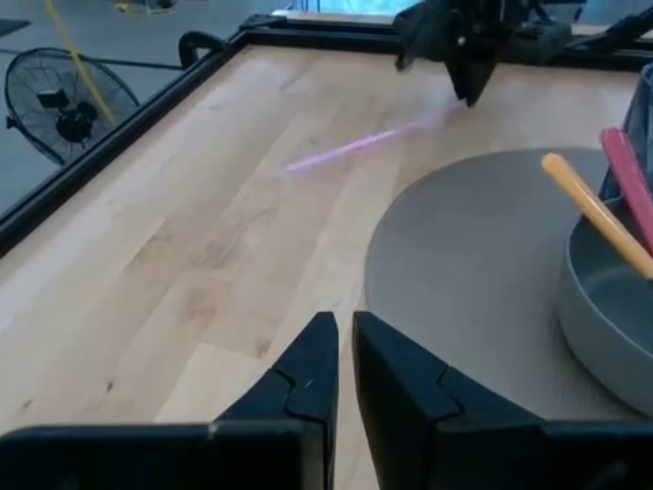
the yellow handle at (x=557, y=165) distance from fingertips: 0.242 meters.
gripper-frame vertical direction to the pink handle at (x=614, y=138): Up.
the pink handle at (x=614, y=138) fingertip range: 0.288 meters.
